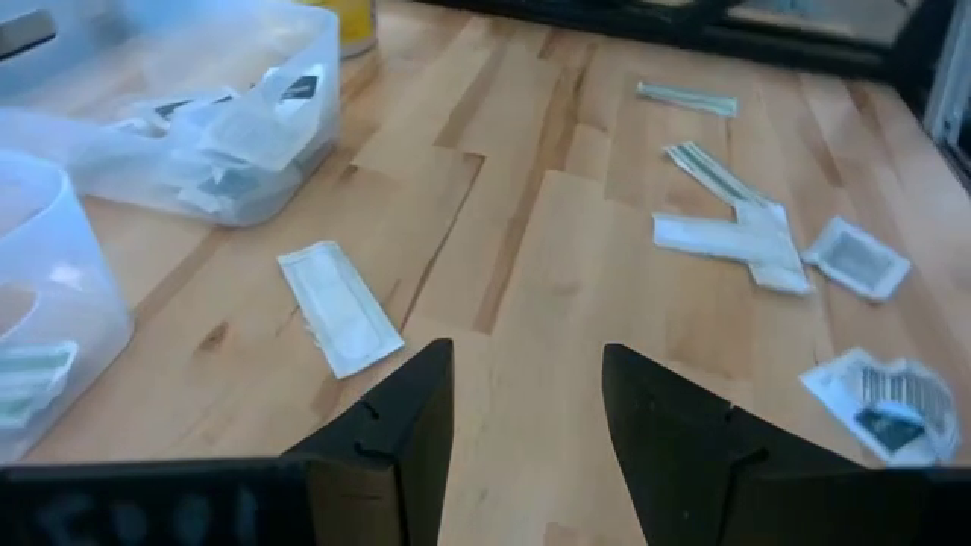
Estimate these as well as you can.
**Question:** Please tell me the depth of the long pale strip packet near 352,328 as seen from the camera. [cm]
**Answer:** 24.6

**Question:** For the long pale strip packet near 352,328, is its width over 2 cm?
**Answer:** Yes

